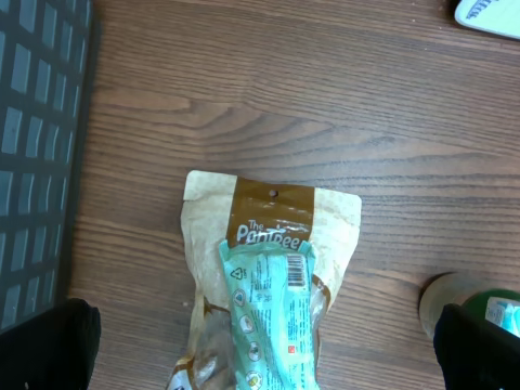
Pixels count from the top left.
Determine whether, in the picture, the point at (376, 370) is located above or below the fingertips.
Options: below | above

below

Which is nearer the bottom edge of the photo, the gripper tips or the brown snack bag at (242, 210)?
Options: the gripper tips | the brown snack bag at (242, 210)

the gripper tips

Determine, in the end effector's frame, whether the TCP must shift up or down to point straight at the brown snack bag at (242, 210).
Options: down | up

down

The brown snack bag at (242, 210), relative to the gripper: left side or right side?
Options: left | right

left

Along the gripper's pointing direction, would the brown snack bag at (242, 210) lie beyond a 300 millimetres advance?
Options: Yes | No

No

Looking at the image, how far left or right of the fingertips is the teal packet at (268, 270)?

Right: 4 millimetres.

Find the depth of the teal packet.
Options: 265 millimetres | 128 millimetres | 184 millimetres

265 millimetres

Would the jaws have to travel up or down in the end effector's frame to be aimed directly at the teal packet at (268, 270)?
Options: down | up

down

